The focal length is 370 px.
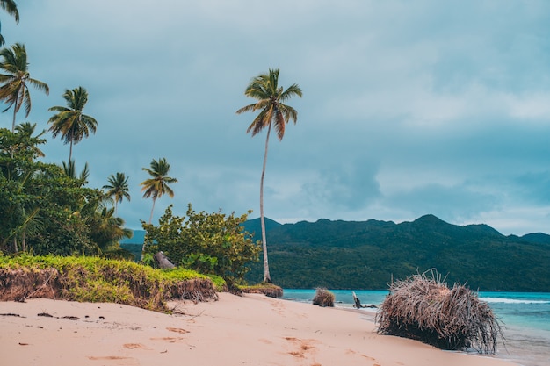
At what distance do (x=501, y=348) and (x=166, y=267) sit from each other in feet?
38.1

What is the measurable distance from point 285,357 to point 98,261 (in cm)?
489

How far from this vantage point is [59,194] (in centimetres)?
1941

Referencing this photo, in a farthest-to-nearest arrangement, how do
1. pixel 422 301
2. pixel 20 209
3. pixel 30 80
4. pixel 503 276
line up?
pixel 503 276 → pixel 30 80 → pixel 20 209 → pixel 422 301

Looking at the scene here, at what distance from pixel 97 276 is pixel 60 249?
16126 mm

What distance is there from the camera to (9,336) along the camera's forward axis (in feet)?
11.8

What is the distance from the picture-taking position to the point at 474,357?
294 inches

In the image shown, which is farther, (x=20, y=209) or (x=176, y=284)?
(x=20, y=209)

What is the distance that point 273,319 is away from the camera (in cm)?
1036

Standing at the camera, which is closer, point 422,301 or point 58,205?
point 422,301

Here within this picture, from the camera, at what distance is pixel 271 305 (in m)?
14.6

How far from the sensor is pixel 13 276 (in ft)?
18.9

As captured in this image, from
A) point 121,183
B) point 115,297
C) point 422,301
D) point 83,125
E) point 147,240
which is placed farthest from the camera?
point 121,183

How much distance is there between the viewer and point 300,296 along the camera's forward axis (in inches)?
1674

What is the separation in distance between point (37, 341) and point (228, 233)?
43.9ft

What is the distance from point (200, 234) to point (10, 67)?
2604 cm

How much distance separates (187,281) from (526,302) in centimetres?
5131

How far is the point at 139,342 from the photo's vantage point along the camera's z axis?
4172 millimetres

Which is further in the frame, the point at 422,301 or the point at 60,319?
the point at 422,301

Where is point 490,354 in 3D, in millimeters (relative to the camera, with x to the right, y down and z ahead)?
(4940, 3924, 8422)

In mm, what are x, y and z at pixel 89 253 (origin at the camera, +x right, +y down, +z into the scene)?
(-12080, 4569, 23906)

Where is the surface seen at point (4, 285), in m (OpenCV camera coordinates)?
(-4.16, 1.58, 5.67)

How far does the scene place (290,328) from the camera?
8383mm
